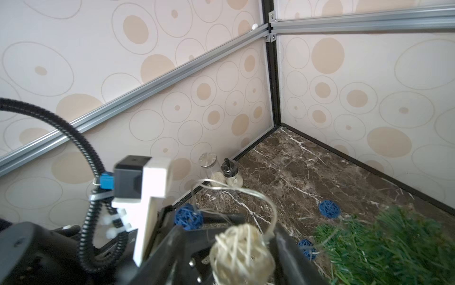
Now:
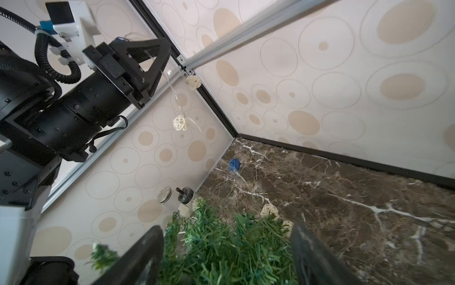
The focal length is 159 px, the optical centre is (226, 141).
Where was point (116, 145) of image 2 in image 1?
[175, 87]
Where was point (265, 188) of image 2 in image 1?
[320, 191]
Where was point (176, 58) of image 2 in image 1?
[268, 12]
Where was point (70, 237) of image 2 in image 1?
hidden
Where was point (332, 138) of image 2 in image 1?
[413, 169]
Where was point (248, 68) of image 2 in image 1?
[367, 61]
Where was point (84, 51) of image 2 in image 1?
moved
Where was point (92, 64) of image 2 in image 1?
moved
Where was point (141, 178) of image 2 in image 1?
[183, 133]
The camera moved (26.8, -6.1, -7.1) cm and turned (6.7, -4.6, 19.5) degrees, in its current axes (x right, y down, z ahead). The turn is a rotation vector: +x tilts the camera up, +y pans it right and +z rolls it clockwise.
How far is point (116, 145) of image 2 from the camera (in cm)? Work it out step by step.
Match in image 1: (175, 87)
Lens distortion: small
Without the rotation = (175, 87) rotated by (-6.7, 4.6, -19.5) degrees = (178, 125)
Disparity in x = 178 - 116 = 62 px
Pixels from centre = 178 - 226 = -48 px
Depth = (focal length * move right - pixels from centre * move ahead) / disparity = (159 * 26.8 - (-48) * (-7.1)) / 62 = (4261.2 - 340.8) / 62 = 3920.4 / 62 = 63.2 cm
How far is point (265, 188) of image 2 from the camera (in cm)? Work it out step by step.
Match in image 1: (320, 191)
Lens distortion: small
Without the rotation = (320, 191) rotated by (-6.7, 4.6, -19.5) degrees = (357, 175)
Disparity in x = 357 - 265 = 92 px
Pixels from centre = 357 - 226 = 131 px
Depth = (focal length * move right - pixels from centre * move ahead) / disparity = (159 * 26.8 - 131 * (-7.1)) / 92 = (4261.2 - (-930.1)) / 92 = 5191.3 / 92 = 56.4 cm
